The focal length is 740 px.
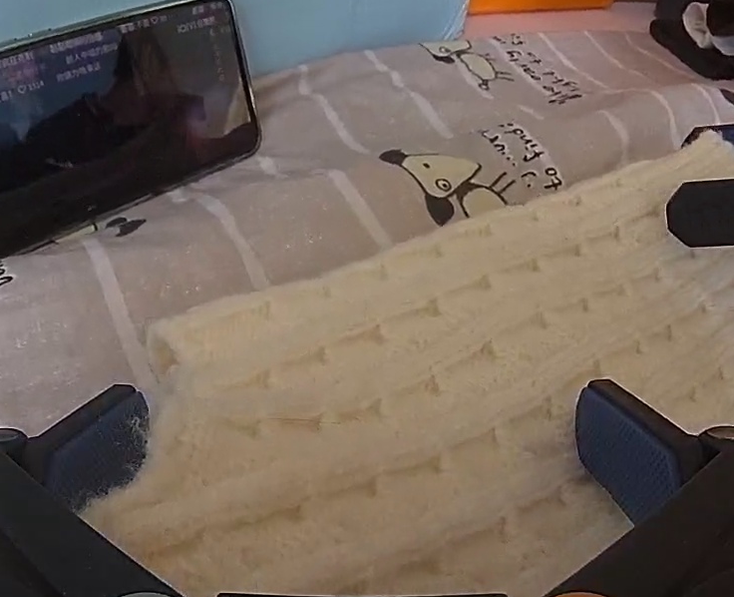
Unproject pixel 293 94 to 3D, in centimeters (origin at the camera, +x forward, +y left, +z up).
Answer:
(36.1, 3.7, 10.1)

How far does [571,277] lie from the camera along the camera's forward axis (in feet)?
0.618

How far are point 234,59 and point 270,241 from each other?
109 mm

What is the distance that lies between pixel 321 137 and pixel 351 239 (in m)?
0.108

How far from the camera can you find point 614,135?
31.8cm

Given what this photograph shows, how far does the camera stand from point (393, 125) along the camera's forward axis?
36.0 cm

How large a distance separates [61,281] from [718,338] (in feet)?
0.632

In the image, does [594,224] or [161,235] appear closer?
[594,224]

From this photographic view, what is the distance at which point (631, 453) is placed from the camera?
0.118 meters

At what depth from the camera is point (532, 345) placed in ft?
0.546

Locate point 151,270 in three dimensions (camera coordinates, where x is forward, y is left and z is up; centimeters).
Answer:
(23.2, 6.9, 0.8)

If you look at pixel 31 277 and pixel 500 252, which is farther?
pixel 31 277

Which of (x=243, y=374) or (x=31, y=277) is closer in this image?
(x=243, y=374)

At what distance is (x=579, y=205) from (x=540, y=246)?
0.023 meters

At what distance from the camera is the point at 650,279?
19.3 cm

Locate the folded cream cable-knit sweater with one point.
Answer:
[464,324]

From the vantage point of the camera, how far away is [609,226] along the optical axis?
8.05 inches

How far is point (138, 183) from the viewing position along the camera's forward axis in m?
0.287
